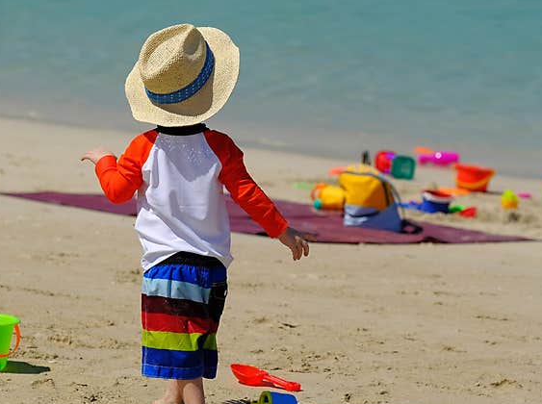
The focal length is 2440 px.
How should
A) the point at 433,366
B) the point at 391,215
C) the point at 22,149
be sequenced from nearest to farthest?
the point at 433,366, the point at 391,215, the point at 22,149

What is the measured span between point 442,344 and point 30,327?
191 centimetres

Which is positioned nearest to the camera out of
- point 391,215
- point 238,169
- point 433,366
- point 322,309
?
point 238,169

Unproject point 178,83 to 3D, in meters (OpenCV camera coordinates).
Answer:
(-0.30, -0.38, 7.90)

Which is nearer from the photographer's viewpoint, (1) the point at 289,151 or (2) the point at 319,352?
(2) the point at 319,352

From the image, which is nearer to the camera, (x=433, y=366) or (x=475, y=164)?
(x=433, y=366)

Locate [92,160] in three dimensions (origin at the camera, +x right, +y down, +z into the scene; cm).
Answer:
(-61, -14, 837)

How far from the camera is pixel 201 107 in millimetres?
7944

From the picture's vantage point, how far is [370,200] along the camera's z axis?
1792 centimetres

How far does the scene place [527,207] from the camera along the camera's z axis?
22214mm

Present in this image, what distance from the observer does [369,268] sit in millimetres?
14901

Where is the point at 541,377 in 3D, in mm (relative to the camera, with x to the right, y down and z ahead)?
(1109, 720, 9989)

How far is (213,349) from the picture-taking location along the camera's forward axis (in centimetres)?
810

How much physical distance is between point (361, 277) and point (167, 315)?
640cm

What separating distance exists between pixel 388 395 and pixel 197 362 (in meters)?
1.44

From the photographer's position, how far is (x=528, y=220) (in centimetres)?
2026

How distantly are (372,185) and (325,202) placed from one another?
4.85ft

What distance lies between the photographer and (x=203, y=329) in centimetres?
794

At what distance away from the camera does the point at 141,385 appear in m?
9.00

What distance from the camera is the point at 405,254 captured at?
1621 centimetres

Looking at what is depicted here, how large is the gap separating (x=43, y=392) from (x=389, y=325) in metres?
3.46

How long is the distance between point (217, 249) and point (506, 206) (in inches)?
527

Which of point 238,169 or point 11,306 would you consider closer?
point 238,169
